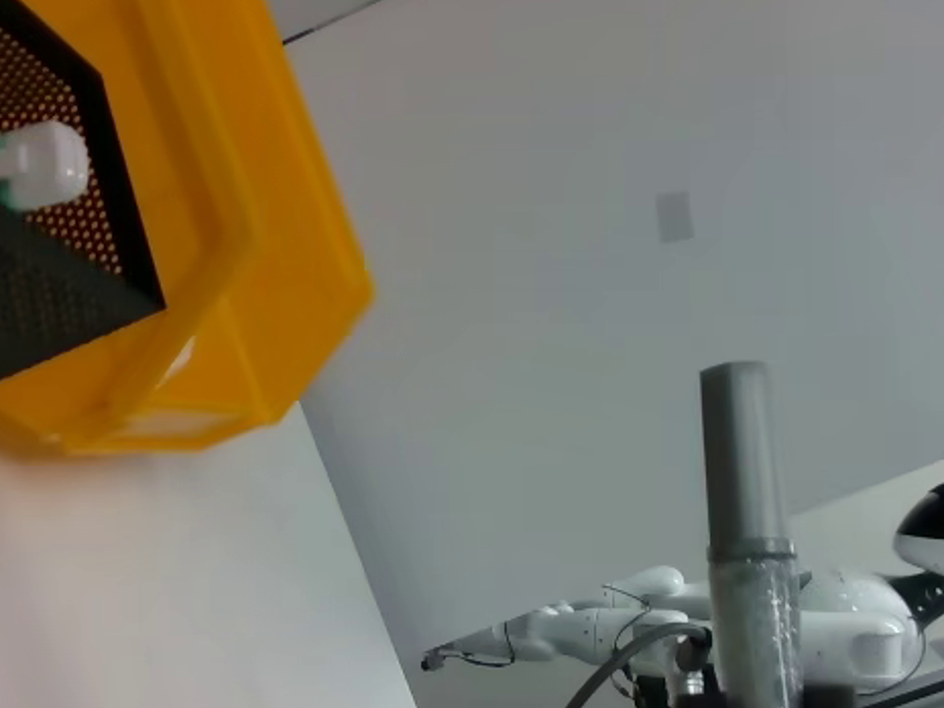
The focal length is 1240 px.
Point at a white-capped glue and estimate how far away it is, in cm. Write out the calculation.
Location: (35, 163)
Opposite edges: (26, 126), (46, 207)
Apparent size = √((46 − 26)² + (207 − 126)²) = 83 px
Actual size ≈ 1.6 cm
Distance = focal length × actual size / apparent size = 1240 × 1.6 / 83 = 23.9 cm
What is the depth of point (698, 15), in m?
0.773
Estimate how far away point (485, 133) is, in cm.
79.9
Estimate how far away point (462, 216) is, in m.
0.805
